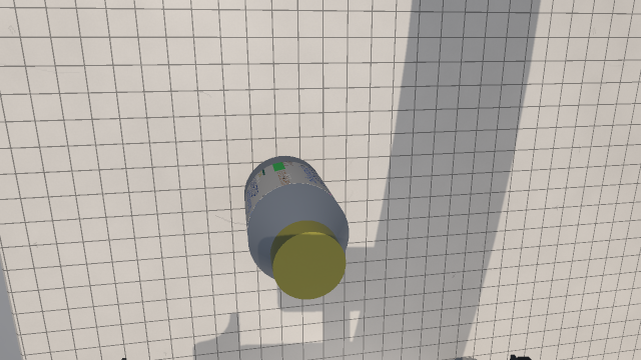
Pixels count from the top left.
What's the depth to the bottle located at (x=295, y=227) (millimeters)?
189 millimeters.
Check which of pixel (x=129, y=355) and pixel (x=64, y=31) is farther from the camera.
Pixel (x=129, y=355).
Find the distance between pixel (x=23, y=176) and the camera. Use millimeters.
249 millimeters.
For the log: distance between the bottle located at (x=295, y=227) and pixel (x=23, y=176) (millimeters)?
163 millimeters.
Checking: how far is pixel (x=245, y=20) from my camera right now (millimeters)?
247 millimeters.
